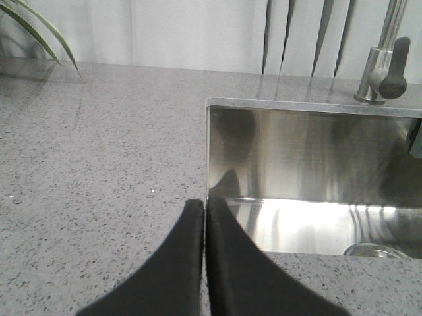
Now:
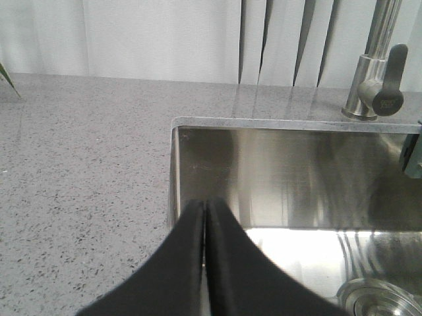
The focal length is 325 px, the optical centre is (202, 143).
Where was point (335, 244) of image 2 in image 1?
[346, 216]
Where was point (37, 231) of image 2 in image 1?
[113, 165]
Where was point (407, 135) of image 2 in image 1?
[412, 119]
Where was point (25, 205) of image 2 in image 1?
[101, 150]
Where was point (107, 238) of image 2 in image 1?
[163, 172]
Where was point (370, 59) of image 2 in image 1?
[379, 51]
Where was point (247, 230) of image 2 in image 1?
[267, 201]
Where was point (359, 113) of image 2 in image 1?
[369, 98]
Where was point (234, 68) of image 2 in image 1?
[259, 60]
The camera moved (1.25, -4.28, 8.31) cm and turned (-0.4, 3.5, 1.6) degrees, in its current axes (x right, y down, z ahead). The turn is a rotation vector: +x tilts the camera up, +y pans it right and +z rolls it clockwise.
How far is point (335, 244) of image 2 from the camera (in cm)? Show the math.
In image 1: (346, 216)
Lens distortion: small
Without the rotation = (346, 216) rotated by (0.4, -3.5, -1.6) degrees = (325, 208)
Parallax in y = 208 − 244 = -36 px
Pixels from centre = 208 − 143 = 65 px
Depth = (focal length × move down − pixels from centre × move ahead) / parallax = (325 × (-4.28) − 65 × 8.31) / (-36) = (-1391 − 540.15) / (-36) = -1931.15 / (-36) = 53.6 cm
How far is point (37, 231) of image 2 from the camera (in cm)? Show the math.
In image 1: (113, 165)
Lens distortion: small
Without the rotation = (113, 165) rotated by (0.4, -3.5, -1.6) degrees = (92, 166)
Parallax in y = 166 − 231 = -65 px
Pixels from centre = 166 − 143 = 23 px
Depth = (focal length × move down − pixels from centre × move ahead) / parallax = (325 × (-4.28) − 23 × 8.31) / (-65) = (-1391 − 191.13) / (-65) = -1582.13 / (-65) = 24.3 cm
